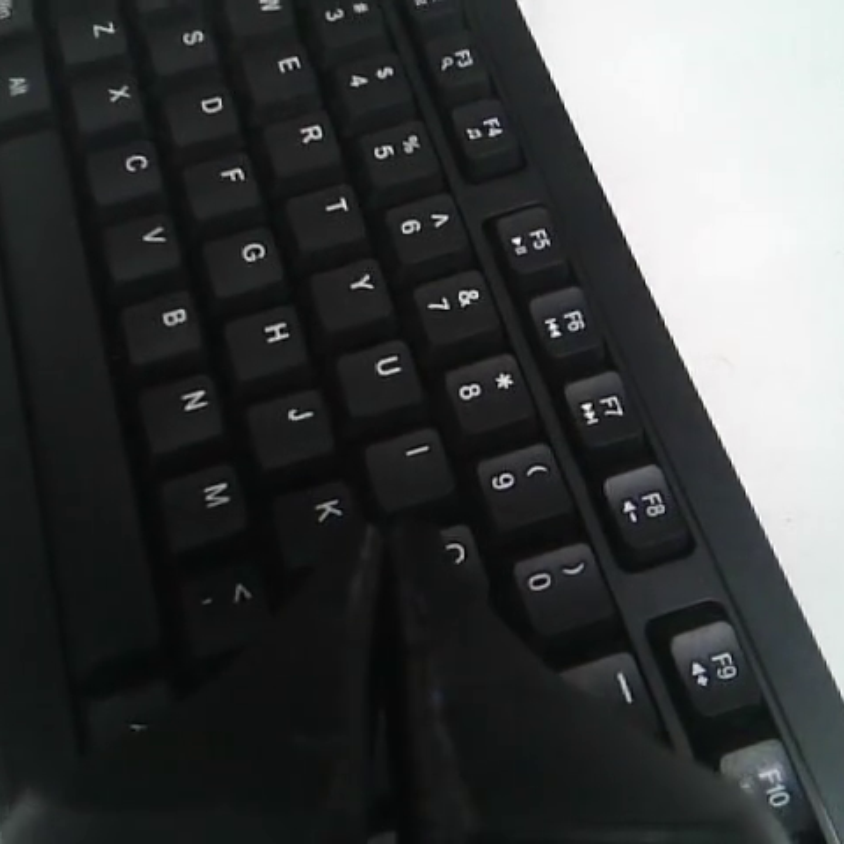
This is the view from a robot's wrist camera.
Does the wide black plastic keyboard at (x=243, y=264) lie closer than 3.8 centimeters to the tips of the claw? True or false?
false
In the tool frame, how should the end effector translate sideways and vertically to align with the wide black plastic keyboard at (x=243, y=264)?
left 2.7 centimeters; up 3.5 centimeters
